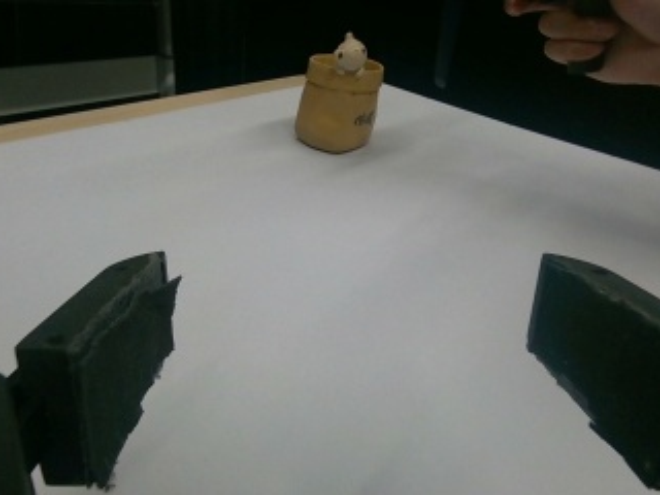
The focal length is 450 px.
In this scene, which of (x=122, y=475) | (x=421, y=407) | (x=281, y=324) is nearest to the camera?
(x=122, y=475)

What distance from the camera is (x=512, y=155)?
504 mm

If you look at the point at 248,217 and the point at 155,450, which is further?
the point at 248,217

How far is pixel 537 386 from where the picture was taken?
0.229 metres

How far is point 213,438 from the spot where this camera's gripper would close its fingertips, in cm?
10.9

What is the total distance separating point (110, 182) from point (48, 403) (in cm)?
30.4

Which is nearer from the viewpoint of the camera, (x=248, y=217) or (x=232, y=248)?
(x=232, y=248)

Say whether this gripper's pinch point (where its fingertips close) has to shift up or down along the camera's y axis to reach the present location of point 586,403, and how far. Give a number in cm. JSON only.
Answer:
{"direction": "down", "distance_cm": 2.3}

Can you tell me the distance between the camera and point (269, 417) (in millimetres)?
189

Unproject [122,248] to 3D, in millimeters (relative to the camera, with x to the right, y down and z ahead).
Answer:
(-127, 1, 267)

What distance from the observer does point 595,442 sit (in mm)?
207

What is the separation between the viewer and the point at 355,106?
1.358 feet

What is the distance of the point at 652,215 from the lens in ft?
1.396

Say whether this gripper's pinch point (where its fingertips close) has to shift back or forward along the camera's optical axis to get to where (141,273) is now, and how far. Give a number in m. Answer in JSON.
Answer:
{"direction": "back", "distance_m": 0.030}

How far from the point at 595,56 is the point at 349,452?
1.099 ft

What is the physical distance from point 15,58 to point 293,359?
1796 millimetres

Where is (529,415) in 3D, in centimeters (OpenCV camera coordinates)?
(9.3, 7.9, 21.3)

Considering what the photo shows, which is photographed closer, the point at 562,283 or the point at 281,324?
the point at 562,283

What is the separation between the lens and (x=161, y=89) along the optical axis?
1.863 metres

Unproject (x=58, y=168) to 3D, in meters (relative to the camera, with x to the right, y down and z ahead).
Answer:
(-0.211, -0.062, 0.335)

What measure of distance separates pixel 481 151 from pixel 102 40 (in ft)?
5.598

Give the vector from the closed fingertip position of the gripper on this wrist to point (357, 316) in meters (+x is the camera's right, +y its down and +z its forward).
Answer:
(0.010, 0.032, 0.138)

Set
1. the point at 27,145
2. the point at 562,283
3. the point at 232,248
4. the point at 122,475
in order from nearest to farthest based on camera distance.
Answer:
the point at 562,283 → the point at 122,475 → the point at 232,248 → the point at 27,145

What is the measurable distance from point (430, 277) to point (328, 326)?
87 mm

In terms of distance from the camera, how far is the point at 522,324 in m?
0.266

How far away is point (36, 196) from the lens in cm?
29.8

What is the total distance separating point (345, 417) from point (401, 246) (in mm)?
148
